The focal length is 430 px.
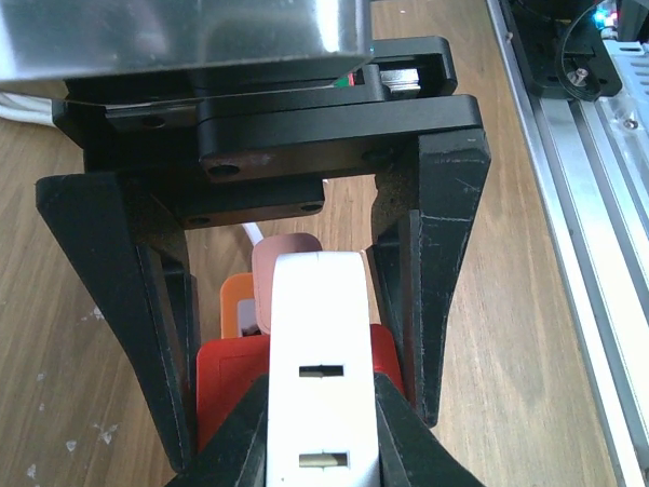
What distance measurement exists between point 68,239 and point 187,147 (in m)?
0.035

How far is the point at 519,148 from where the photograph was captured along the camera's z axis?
29.5cm

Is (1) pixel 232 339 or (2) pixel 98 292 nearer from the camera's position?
(2) pixel 98 292

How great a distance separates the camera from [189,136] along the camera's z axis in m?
0.109

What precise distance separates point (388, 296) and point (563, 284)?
0.160 meters

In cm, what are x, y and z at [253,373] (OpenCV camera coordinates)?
(-2.0, 3.7, 11.9)

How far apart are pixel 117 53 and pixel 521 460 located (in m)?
0.229

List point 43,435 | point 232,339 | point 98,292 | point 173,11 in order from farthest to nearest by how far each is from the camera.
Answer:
point 43,435
point 232,339
point 98,292
point 173,11

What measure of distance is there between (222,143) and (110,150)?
3.2 centimetres

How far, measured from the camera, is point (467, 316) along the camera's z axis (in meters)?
0.233

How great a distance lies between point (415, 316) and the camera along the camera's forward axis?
10.9 centimetres

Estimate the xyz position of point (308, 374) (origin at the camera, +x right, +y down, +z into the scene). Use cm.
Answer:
(-0.3, 2.5, 8.2)

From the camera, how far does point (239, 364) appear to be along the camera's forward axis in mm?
119

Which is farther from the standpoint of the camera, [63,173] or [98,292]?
[63,173]

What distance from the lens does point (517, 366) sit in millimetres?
221

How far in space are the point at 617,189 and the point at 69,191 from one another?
1.033 ft

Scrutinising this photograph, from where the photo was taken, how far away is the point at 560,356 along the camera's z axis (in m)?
0.224

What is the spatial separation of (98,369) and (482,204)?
240 millimetres

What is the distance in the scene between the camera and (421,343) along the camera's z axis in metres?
0.110

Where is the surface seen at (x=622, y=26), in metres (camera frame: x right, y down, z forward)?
(0.262, -0.191, 0.374)

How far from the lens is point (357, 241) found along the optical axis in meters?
0.253

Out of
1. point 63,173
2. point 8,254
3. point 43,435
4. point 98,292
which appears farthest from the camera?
point 63,173

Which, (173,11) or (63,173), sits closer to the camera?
(173,11)
